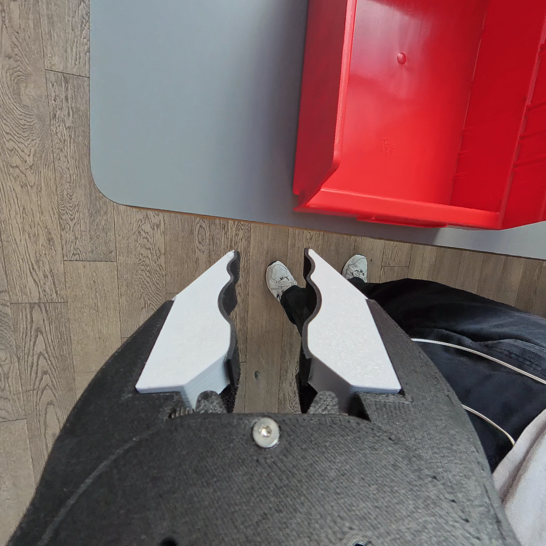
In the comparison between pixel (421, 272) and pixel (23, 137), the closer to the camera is pixel (23, 137).
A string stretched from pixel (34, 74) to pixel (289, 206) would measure 106 centimeters.
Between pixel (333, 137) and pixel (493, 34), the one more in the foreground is pixel (333, 137).
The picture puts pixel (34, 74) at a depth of 71 centimeters.
